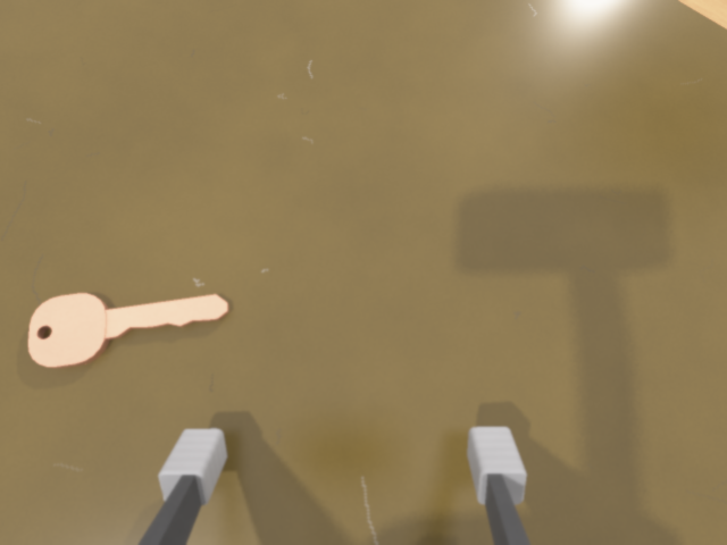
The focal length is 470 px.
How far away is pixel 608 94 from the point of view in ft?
0.571

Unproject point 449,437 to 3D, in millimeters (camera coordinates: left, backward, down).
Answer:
(-24, -130, 46)

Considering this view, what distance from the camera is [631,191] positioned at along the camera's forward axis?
0.525ft

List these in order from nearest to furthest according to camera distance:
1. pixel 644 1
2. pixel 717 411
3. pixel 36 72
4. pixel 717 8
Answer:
pixel 717 411, pixel 36 72, pixel 644 1, pixel 717 8

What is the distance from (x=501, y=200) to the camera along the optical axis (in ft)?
0.515

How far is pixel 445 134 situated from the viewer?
0.542 feet

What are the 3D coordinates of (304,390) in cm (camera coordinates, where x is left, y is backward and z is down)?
(1.6, -13.4, 3.3)

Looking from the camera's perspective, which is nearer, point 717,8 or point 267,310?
point 267,310

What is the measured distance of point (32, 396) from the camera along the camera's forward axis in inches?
5.15

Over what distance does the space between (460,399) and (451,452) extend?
0.015 meters

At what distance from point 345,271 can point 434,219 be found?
0.112 ft

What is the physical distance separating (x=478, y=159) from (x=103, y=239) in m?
0.124

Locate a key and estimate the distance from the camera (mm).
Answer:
(98, 325), 135 mm

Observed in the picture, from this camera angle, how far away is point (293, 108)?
0.167m

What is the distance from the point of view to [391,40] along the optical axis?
179 mm

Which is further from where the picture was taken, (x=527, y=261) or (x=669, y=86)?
(x=669, y=86)

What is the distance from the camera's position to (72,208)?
15.1 cm

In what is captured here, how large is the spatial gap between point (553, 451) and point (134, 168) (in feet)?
0.510
